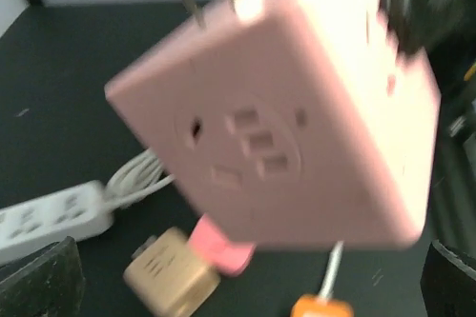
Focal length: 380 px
To list the plug at (x=279, y=116) ahead of the tan cube at (x=169, y=279) when naming things across the image from one edge to the other, which edge, left or right, do you begin at?
Answer:
right
From the wrist camera's view, which side of the white strip at (x=26, y=227) faces away from the gripper: left or right?
Answer:
left
Would a robot be mistaken if it reported that the tan cube at (x=169, y=279) appears left of the white strip at (x=26, y=227) in the camera image?
Answer:
yes
If this were one lens of a stereo pair, which would show the smaller disparity between left and right images: the tan cube at (x=169, y=279) or the plug at (x=279, y=116)?
Answer:
the tan cube
